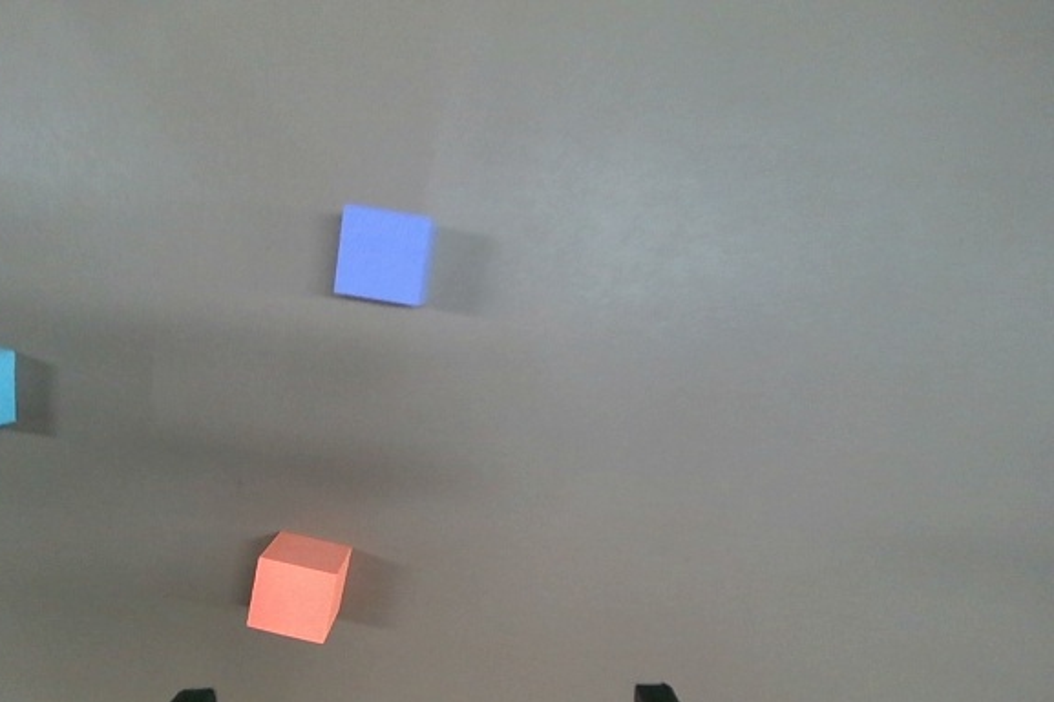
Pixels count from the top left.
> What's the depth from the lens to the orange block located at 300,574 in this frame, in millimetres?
Approximately 539 millimetres.
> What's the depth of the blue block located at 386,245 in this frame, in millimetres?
Approximately 482 millimetres.
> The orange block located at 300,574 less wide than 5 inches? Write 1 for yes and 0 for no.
1
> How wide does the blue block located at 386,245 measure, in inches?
I'd estimate 2.4 inches.
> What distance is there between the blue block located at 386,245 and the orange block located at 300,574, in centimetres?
Looks like 25.3 centimetres.
